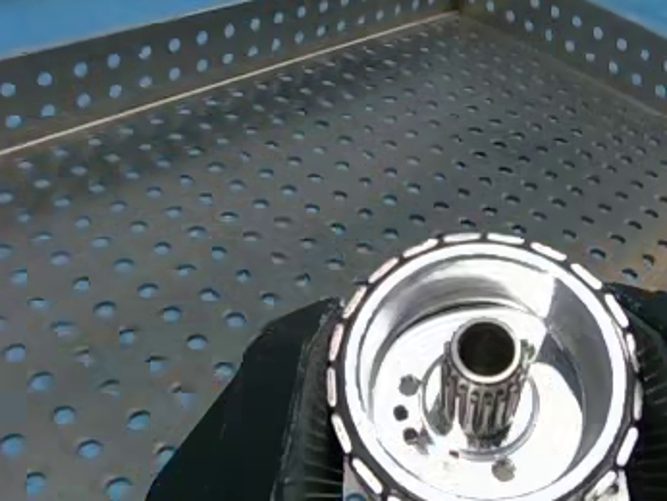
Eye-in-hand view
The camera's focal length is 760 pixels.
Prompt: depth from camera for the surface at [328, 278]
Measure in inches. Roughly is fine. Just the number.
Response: 11

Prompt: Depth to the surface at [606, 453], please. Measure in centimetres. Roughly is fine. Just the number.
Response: 8

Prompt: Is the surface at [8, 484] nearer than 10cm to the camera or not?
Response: No

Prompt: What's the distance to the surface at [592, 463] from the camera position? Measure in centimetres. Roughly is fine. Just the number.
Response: 8

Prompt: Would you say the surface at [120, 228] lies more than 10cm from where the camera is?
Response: Yes

